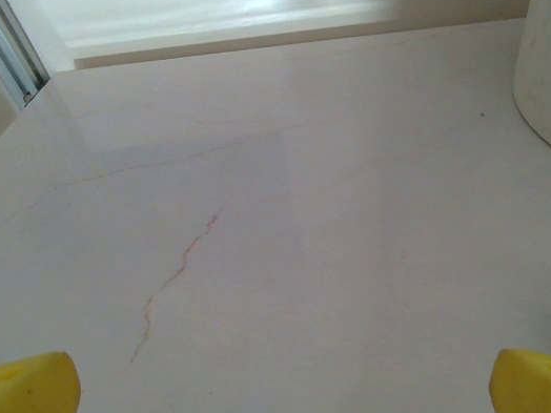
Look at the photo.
1. The spot at (54,350) is it farther from camera than the spot at (288,204)? Format: JSON
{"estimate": false}
2. Find the depth of the spot at (371,45). (Unit: cm) Format: JSON
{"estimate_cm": 36.6}
3. Need the closer of the spot at (419,203) and the spot at (122,188) to the camera. Format: JSON
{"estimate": "spot at (419,203)"}
4. Out of the spot at (502,68) and the spot at (202,247), which is closer in? Format: JSON
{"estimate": "spot at (202,247)"}
5. How far is the spot at (502,68) away from the spot at (419,203) in cm? Format: JSON
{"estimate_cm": 16.1}
6. The spot at (122,188) and the spot at (371,45): distance in cm? Format: JSON
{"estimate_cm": 24.5}
